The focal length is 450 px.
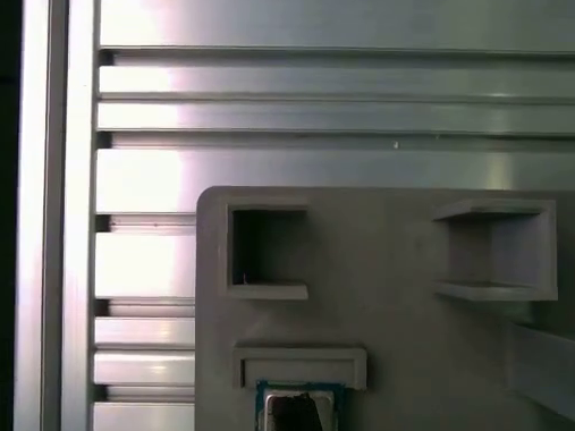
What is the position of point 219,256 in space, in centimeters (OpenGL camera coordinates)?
(-2.5, -1.5, -16.5)

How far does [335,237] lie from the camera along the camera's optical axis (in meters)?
0.206

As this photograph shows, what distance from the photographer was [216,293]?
0.659 feet

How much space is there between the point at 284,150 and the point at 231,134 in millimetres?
26

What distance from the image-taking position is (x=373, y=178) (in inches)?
8.47

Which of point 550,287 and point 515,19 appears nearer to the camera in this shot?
point 550,287

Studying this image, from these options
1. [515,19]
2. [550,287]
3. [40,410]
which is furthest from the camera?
[515,19]

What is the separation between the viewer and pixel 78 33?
21.5 centimetres

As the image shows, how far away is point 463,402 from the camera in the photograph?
20.3 cm

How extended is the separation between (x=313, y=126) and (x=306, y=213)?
4.3 centimetres

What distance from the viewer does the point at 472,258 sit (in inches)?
8.19

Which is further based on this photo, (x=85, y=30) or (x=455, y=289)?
(x=85, y=30)

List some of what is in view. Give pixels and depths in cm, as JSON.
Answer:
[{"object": "table", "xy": [358, 28], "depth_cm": 22.1}]

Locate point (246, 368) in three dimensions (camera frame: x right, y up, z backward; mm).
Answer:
(-18, -66, -190)

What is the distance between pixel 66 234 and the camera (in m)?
0.207

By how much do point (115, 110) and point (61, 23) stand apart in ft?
0.166

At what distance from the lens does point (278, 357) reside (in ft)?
0.624

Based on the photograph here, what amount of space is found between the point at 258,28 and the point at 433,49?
85mm
